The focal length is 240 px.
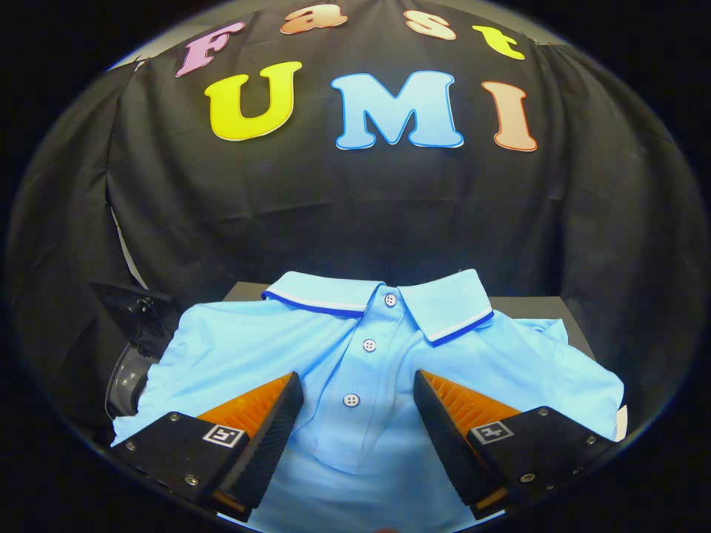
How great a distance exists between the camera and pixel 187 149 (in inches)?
21.98

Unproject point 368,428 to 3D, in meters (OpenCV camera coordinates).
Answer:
(0.006, 0.098, 0.100)

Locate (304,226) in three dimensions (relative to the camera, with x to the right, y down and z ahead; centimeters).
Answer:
(-16.2, -14.6, 74.1)

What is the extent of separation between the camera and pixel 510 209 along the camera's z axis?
0.631 m

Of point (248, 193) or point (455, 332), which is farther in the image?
point (248, 193)

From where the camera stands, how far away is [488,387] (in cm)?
11.3

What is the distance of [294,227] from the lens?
0.743 metres

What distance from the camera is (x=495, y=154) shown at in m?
0.548

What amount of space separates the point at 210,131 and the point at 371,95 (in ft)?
1.661

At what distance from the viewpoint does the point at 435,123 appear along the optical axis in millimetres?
535

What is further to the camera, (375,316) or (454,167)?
(454,167)

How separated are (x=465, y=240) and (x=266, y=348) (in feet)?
2.346

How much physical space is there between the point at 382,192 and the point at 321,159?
211 millimetres

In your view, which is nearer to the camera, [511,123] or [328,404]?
[328,404]

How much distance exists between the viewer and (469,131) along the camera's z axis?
526 mm

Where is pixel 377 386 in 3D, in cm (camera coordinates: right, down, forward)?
(1.2, 7.9, 12.4)

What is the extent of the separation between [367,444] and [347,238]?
700 millimetres

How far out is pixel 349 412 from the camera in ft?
0.360

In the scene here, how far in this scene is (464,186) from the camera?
2.041ft

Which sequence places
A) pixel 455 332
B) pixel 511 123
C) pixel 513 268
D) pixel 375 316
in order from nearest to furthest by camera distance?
pixel 455 332, pixel 375 316, pixel 511 123, pixel 513 268

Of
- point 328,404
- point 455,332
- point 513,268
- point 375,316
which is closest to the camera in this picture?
point 328,404

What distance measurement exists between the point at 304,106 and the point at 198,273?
75.4 cm
